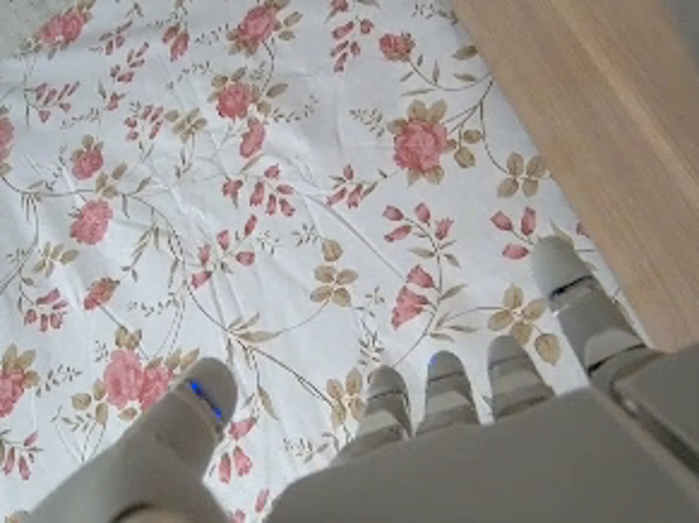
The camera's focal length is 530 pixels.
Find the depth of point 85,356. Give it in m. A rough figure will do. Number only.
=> 0.58
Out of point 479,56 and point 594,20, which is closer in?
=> point 594,20
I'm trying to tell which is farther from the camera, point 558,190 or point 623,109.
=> point 558,190
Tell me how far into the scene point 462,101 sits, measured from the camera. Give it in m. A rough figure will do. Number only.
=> 0.56
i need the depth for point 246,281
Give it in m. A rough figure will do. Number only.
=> 0.56
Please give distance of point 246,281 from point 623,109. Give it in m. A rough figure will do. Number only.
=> 0.37
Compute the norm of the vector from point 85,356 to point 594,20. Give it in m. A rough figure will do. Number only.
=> 0.55
